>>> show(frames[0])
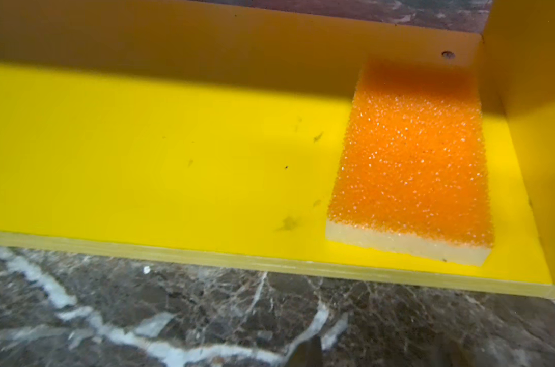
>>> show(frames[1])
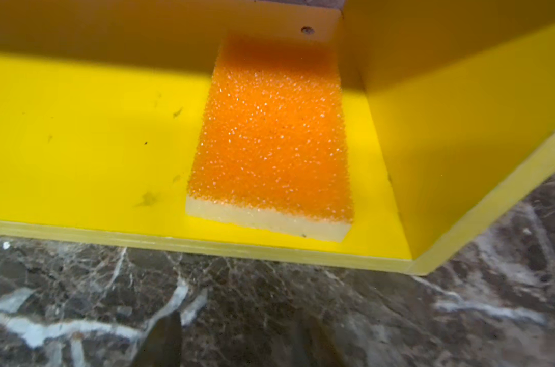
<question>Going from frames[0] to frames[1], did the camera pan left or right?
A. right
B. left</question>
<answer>A.</answer>
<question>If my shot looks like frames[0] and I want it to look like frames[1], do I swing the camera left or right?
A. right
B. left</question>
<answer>A.</answer>
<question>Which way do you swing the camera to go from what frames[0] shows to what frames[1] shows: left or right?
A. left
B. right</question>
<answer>B.</answer>
